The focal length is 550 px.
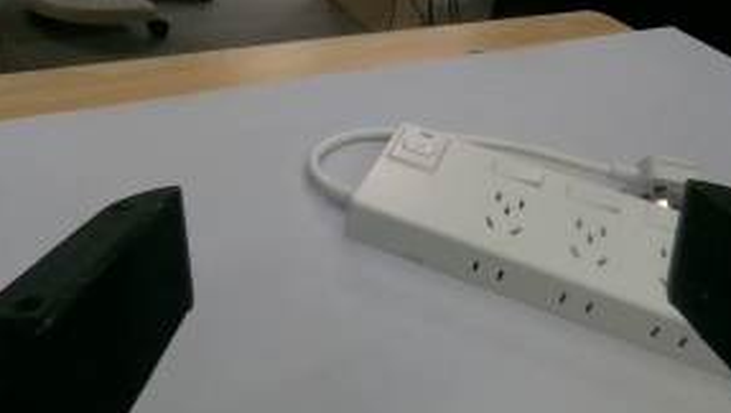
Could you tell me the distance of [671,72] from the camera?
0.51 meters

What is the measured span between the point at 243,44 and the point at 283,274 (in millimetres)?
1644

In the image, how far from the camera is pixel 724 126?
0.45 meters

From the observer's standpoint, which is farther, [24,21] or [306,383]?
[24,21]

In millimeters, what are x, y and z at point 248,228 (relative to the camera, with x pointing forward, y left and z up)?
(289, 61, -11)

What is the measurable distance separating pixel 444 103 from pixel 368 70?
0.227ft

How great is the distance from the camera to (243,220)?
29.3 cm

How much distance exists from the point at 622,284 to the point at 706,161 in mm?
202

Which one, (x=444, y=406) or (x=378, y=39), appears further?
(x=378, y=39)

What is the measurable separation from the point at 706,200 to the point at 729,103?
1.593 ft

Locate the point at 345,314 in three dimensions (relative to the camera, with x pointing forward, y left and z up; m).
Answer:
(0.256, 0.009, -0.049)

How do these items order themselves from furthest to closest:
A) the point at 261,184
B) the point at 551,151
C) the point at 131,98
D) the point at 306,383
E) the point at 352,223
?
1. the point at 131,98
2. the point at 551,151
3. the point at 261,184
4. the point at 352,223
5. the point at 306,383

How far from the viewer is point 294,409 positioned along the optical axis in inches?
8.64

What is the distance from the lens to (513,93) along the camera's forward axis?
0.44 m

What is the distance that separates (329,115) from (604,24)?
1.427 feet

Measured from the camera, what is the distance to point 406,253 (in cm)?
28.5

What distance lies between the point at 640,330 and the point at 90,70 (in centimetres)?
41.1

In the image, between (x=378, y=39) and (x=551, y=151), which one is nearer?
(x=551, y=151)

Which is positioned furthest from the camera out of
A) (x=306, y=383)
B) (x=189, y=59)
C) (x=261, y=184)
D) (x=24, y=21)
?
(x=24, y=21)

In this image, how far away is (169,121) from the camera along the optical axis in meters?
0.35

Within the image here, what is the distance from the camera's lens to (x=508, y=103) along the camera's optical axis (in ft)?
1.39

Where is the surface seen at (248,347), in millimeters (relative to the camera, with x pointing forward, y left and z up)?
(236, 49, -59)

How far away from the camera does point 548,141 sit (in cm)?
39.1
